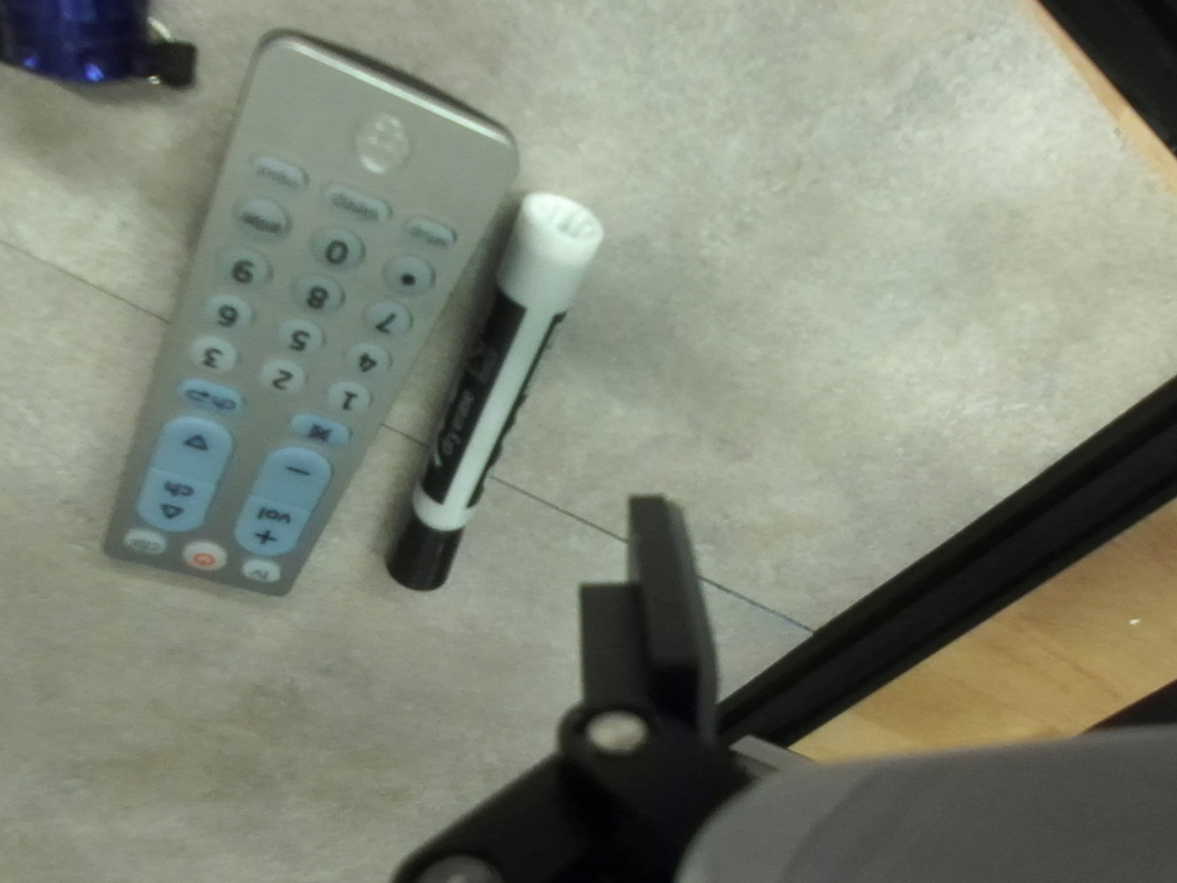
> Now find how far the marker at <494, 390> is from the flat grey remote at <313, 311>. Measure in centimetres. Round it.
5 cm
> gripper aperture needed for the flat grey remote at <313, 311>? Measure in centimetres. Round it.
5 cm
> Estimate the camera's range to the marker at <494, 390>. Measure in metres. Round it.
0.24 m
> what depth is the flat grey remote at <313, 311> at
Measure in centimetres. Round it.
21 cm
